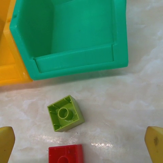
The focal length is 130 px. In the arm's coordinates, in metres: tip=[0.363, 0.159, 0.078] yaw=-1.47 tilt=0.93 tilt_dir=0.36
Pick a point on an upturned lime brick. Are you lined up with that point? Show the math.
Upturned lime brick: at (65, 113)
Going straight down, the gripper lands at: (98, 137)
Gap right in the picture ≈ -0.036 m
Gap up in the picture ≈ 0.027 m
Picture right, in the arm's axes = (cos(yaw), sin(yaw)) = (cos(-1.47), sin(-1.47)) = (0.101, -0.995)
Picture up, in the arm's axes = (-sin(yaw), cos(yaw)) = (0.995, 0.101)
Move = gap right × picture right + gap up × picture up = -0.036 × (0.101, -0.995) + 0.027 × (0.995, 0.101) = (0.023, 0.039) m
Goal = tip + move = (0.363, 0.159) + (0.023, 0.039) = (0.386, 0.198) m
Length of the move = √(0.023² + 0.039²) = 0.045 m
Lined up (within 0.02 m)? 0.045 ≥ 0.02, so no
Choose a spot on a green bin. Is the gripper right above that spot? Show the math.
Green bin: at (72, 37)
Going straight down, the gripper lands at: (98, 137)
Gap right in the picture ≈ -0.032 m
Gap up in the picture ≈ 0.151 m
Picture right, in the arm's axes = (cos(yaw), sin(yaw)) = (cos(-1.47), sin(-1.47)) = (0.101, -0.995)
Picture up, in the arm's axes = (-sin(yaw), cos(yaw)) = (0.995, 0.101)
Move = gap right × picture right + gap up × picture up = -0.032 × (0.101, -0.995) + 0.151 × (0.995, 0.101) = (0.147, 0.047) m
Goal = tip + move = (0.363, 0.159) + (0.147, 0.047) = (0.510, 0.206) m
Length of the move = √(0.147² + 0.047²) = 0.154 m
Lined up (within 0.02 m)? 0.154 ≥ 0.02, so no
